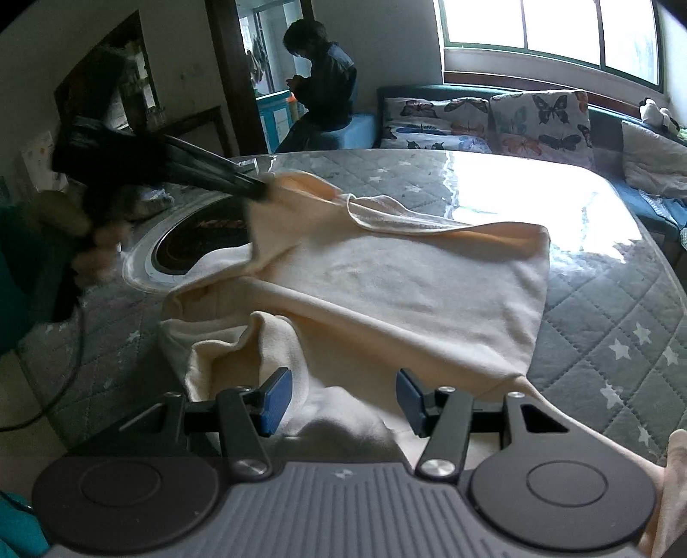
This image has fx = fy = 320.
Where in the image can you see the dark round inset? -> (189, 241)
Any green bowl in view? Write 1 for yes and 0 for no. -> 0
Can you see the cream garment? Write 1 for yes and 0 for no. -> 1
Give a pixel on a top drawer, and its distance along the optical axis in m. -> top drawer not visible
